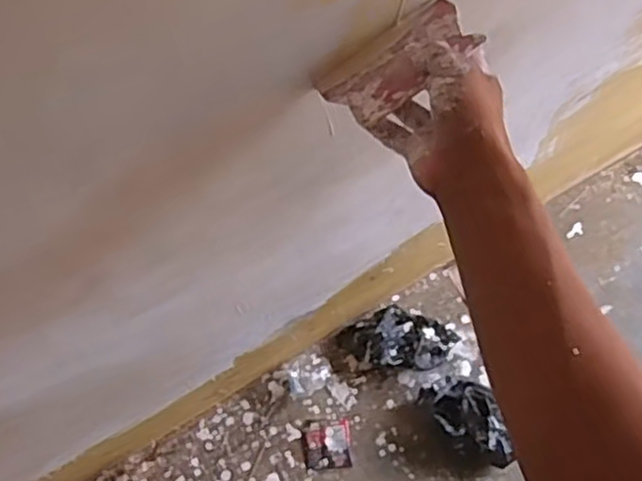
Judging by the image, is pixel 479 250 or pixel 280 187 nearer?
pixel 479 250

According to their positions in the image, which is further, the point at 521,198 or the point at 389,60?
the point at 389,60

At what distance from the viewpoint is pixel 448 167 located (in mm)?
474

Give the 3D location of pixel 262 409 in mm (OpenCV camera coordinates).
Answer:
(-113, 327, 1359)

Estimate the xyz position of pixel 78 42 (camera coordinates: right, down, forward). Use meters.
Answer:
(-0.173, -0.141, 0.509)

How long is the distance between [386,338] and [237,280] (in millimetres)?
527

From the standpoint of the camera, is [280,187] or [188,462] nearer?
[280,187]

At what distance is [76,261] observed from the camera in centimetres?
64.1

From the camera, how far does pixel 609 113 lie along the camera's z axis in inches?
57.16

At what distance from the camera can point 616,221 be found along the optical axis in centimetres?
152.0

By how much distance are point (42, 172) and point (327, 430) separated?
3.015 ft

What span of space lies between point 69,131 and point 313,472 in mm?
949

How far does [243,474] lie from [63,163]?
2.993ft

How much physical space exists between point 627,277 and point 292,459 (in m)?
0.79

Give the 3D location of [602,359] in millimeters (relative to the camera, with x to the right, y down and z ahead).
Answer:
(163, 69, 405)

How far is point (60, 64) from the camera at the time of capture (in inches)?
20.04

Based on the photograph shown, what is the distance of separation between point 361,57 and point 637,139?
3.807 ft

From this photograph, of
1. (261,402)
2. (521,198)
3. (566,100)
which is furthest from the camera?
(261,402)

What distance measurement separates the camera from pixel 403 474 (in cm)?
131.7

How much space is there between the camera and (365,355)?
4.462ft

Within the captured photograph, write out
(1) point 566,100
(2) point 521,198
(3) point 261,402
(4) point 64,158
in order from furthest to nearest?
(3) point 261,402 → (1) point 566,100 → (4) point 64,158 → (2) point 521,198

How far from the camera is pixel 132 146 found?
58.0 centimetres

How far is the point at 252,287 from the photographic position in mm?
941
